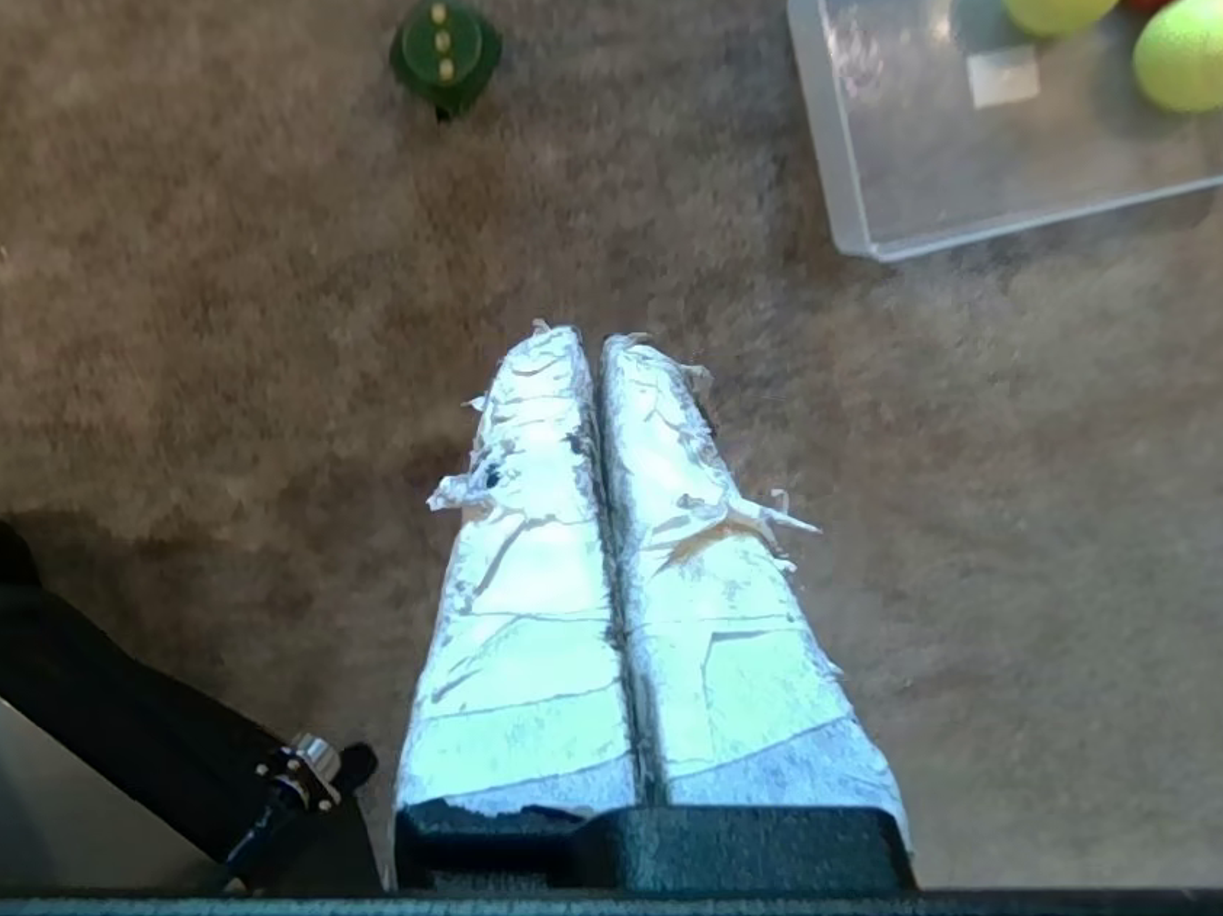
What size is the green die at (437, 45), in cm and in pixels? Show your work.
Physical size ≈ 5.8 cm
Edge pixels: (407, 16), (483, 89)
Size in the image = √((483 - 407)² + (89 - 16)²) = 105 px
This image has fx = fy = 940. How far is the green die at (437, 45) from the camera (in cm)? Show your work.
Distance = focal length × physical size / size in the image = 940 × 5.8 / 105 = 51.9 cm
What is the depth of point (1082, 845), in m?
0.619
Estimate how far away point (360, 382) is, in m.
0.589
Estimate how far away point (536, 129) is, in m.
0.575
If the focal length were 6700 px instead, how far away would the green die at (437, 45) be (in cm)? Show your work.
Distance = focal length × physical size / size in the image = 6700 × 5.8 / 105 = 370.1 cm
